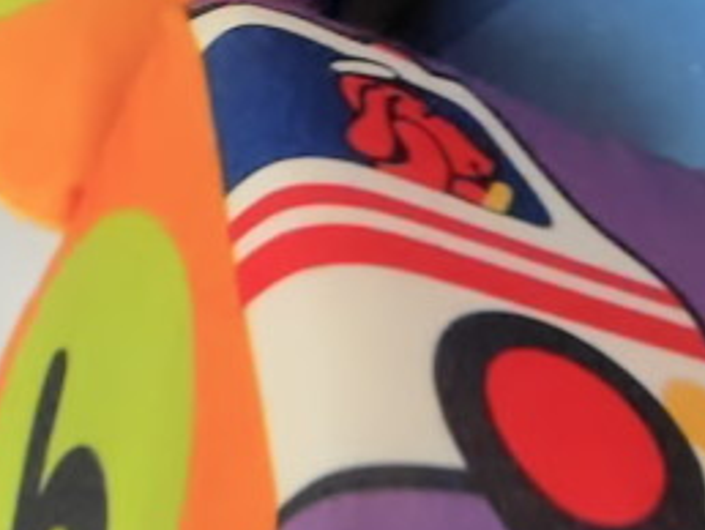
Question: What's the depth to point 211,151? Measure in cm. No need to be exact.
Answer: 13 cm

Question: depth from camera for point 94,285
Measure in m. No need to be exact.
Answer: 0.14 m

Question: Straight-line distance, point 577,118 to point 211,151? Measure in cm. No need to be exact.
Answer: 7 cm

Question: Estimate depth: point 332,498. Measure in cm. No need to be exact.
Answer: 9 cm

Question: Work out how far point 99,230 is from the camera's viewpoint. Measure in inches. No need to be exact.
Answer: 6 in

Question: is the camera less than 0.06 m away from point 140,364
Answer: no

